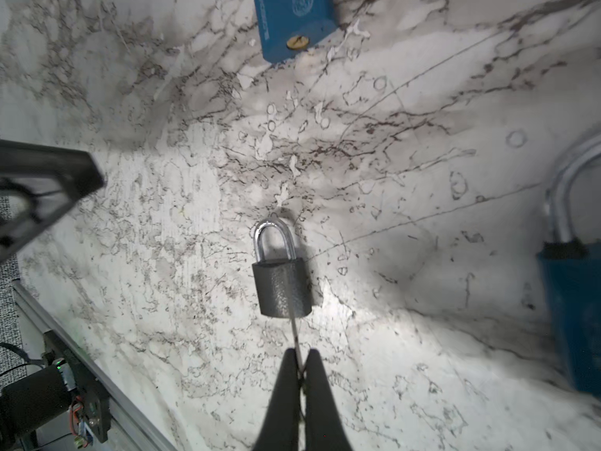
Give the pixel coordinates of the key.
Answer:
[294, 335]

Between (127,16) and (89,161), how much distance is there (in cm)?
15.2

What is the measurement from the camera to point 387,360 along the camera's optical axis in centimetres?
12.6

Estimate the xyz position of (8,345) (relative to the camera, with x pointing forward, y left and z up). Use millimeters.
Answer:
(475, 509, -196)

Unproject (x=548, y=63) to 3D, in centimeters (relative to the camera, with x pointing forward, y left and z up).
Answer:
(7.9, -7.9, 4.8)

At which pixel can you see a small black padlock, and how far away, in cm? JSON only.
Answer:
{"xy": [283, 288], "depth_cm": 13.7}

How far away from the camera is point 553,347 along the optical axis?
0.298 ft

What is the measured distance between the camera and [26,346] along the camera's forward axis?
21.40 inches

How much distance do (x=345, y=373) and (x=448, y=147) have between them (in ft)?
0.374

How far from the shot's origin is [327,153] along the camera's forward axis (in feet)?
0.413

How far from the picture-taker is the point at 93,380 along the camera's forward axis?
0.346 metres

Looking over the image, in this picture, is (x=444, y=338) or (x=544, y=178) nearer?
(x=544, y=178)

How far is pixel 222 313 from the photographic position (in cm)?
18.9

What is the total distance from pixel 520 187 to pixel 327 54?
0.094 meters

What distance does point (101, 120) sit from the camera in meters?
0.246

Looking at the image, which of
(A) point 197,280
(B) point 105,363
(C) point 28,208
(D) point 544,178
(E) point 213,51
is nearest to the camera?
(D) point 544,178

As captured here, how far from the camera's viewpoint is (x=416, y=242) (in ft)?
0.362

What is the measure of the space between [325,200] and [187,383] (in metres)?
0.200

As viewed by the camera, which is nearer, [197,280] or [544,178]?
[544,178]
